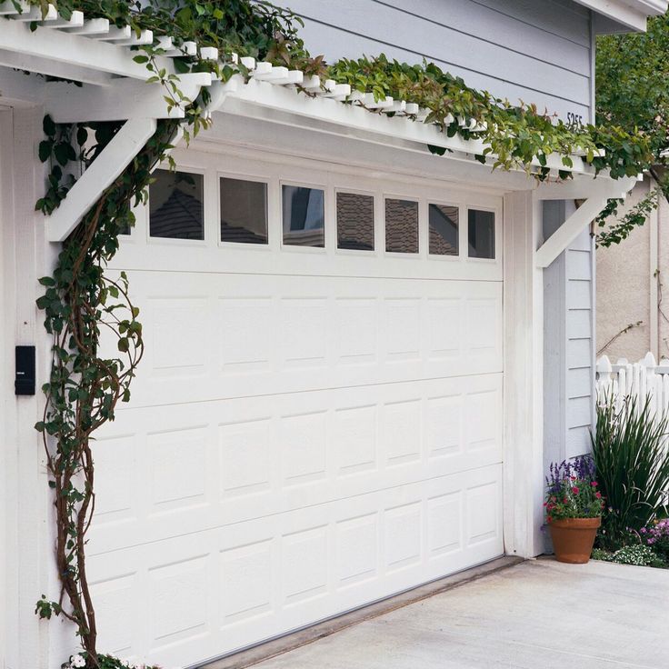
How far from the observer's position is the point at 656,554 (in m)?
6.50

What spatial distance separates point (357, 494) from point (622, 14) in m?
3.93

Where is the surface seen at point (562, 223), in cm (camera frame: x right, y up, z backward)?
(147, 72, -665)

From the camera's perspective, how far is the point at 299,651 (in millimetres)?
4676

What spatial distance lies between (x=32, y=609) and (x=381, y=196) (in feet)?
9.40

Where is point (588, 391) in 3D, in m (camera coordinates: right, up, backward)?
(1.70, -0.38, -6.93)

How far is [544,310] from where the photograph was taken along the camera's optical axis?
6699mm

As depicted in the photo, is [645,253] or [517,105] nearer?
[517,105]

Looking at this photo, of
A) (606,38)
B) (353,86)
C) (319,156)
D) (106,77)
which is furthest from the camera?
(606,38)

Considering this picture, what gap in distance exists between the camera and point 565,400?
6637 millimetres

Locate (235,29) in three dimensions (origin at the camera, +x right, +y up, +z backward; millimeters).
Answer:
(-376, 1164, -3945)

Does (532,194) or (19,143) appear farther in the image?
(532,194)

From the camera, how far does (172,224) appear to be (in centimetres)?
431

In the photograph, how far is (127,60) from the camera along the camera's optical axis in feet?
10.4

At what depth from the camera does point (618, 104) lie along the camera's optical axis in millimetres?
9828

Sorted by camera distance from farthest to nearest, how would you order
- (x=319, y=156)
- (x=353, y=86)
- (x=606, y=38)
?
(x=606, y=38), (x=319, y=156), (x=353, y=86)

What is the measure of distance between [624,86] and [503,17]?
12.8 ft

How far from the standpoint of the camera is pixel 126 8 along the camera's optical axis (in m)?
3.08

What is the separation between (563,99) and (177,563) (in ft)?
13.6

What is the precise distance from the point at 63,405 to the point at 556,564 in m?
3.84

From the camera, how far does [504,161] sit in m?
4.81

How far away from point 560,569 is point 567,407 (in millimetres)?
1039

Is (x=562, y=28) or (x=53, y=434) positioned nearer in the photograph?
(x=53, y=434)
